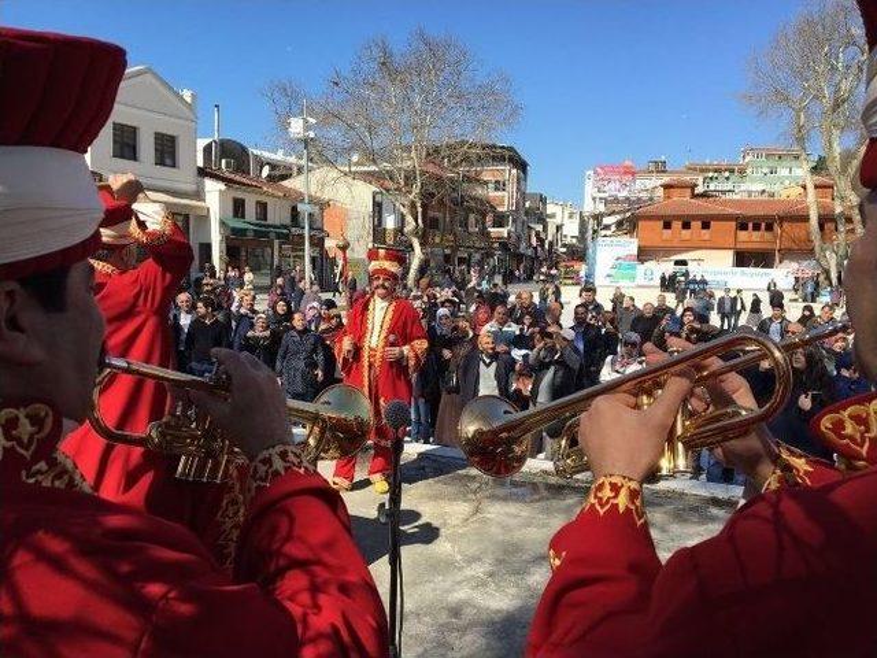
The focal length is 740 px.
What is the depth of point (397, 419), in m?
3.41
